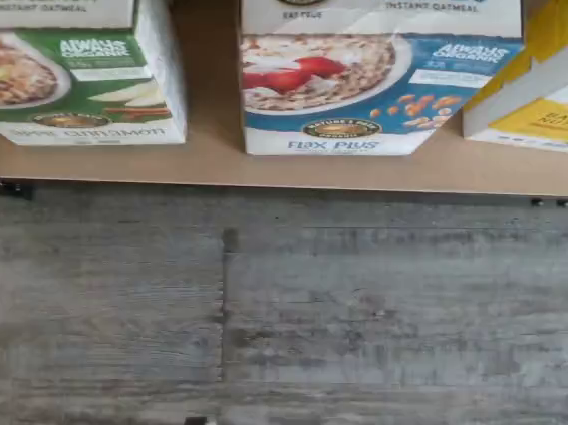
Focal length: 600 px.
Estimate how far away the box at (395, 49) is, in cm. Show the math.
Actual size ≈ 12.1 cm
Opposite edges: (241, 49), (519, 49)
Size in the image = 519 - 241 = 278 px
Depth = focal length · actual size / size in the image = 600 · 12.1 / 278 = 26.1 cm
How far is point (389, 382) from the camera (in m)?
0.517
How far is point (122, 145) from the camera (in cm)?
46.2
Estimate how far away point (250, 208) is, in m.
0.537
